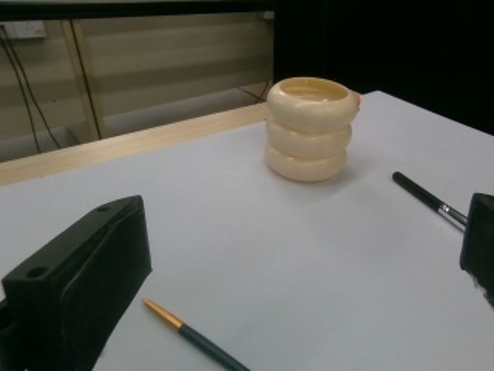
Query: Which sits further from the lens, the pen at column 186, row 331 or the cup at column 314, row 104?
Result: That would be the cup.
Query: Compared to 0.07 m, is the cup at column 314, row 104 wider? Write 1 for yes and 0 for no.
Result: 1
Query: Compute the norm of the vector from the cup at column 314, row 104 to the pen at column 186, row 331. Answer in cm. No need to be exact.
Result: Just about 24 cm.
